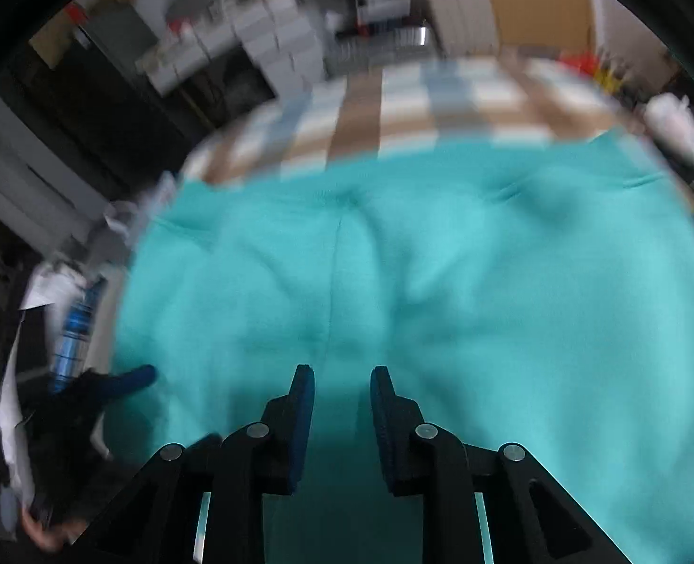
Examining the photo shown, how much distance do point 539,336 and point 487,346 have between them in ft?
0.10

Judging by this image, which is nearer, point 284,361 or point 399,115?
point 284,361

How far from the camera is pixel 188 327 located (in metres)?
0.19

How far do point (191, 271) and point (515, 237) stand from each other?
232 millimetres

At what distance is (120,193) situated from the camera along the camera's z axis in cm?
170.5

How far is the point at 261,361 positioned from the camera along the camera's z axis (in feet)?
0.54

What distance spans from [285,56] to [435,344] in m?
1.34

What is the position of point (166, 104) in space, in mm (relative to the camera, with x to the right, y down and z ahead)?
(-957, -965, 1124)

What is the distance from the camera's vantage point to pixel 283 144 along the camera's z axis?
1.135 feet

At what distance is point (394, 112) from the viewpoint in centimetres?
30.2

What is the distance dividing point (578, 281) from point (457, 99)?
264 mm

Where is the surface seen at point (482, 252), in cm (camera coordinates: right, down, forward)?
(7.9, -1.8, 15.7)

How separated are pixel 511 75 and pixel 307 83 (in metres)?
1.10

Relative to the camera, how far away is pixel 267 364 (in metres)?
0.16

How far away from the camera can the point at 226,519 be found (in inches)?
1.71

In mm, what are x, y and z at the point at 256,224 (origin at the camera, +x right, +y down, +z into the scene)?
(-68, -44, 211)

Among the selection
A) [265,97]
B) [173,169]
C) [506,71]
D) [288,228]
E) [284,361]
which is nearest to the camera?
[284,361]

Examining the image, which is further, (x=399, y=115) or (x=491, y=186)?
(x=399, y=115)

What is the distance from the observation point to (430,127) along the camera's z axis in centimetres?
26.7

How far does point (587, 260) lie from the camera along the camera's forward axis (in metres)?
0.13

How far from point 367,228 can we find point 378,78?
1.092 feet

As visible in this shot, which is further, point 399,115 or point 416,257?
point 399,115

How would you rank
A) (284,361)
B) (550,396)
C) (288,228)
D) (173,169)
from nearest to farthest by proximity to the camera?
(550,396) → (284,361) → (288,228) → (173,169)
